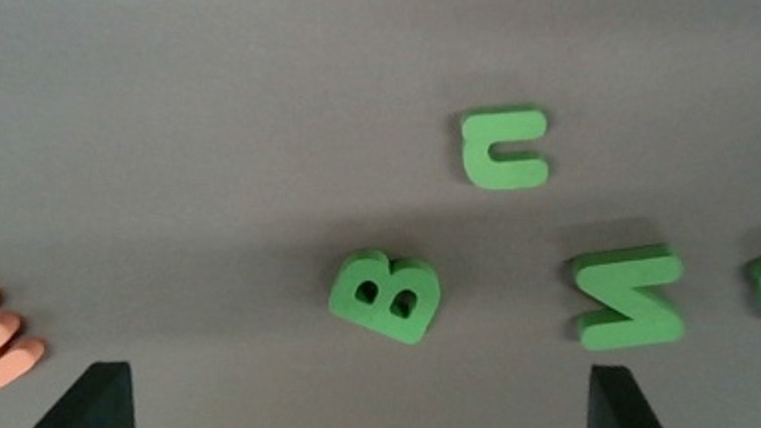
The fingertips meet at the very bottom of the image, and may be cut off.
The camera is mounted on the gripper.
The TCP must translate sideways to align with the green N-shaped letter located at 612,277, by 72 mm to the right.
In the pointing direction, the distance still to close between the jaws and the green N-shaped letter located at 612,277 is 71 mm.
